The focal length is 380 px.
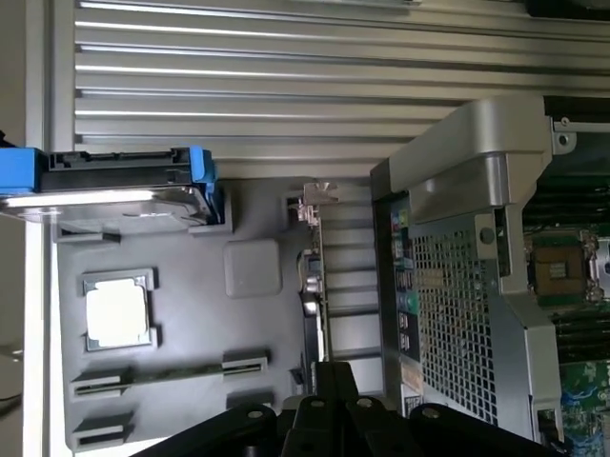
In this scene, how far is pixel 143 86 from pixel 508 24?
0.381 metres

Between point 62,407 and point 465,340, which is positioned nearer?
point 465,340

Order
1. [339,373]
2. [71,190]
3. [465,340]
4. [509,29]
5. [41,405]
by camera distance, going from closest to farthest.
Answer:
[339,373]
[71,190]
[465,340]
[41,405]
[509,29]

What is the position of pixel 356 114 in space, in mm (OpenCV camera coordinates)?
(51, -114, 360)

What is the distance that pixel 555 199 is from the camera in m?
0.361

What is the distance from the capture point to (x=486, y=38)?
392mm

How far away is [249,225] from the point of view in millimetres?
327

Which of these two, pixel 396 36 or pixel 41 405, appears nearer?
pixel 41 405

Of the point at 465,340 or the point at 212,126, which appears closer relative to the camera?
the point at 465,340

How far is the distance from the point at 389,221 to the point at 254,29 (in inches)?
8.61

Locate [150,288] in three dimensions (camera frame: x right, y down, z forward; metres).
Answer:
(-0.123, 0.044, 0.299)

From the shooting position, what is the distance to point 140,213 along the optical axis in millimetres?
211

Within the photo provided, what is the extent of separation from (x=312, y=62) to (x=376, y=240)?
180 mm

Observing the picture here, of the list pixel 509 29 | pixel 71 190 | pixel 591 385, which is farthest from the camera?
pixel 509 29

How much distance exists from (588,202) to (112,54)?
468mm

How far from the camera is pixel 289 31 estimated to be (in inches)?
13.93

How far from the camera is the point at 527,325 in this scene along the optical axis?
0.598 ft

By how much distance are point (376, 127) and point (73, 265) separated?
29.4cm

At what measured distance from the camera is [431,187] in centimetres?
26.5

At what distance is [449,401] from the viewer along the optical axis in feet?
0.820

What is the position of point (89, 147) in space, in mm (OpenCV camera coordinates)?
(-184, -73, 318)

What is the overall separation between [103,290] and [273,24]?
0.923ft

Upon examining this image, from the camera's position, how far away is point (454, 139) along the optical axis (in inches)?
8.21
